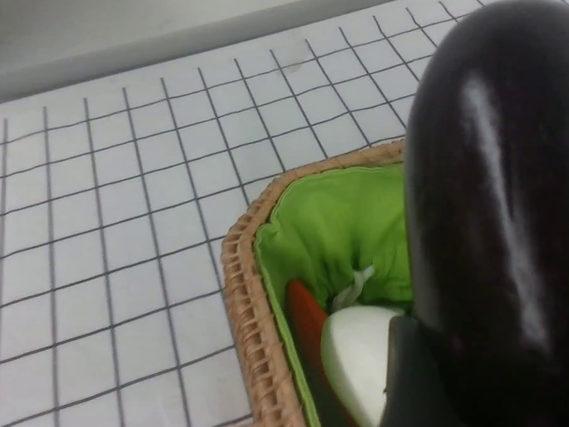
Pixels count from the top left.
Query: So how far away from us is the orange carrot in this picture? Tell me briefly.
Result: Approximately 0.315 m.
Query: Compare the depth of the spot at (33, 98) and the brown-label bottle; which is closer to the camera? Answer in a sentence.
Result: I can't answer that: there isn't a brown-label bottle in the photo.
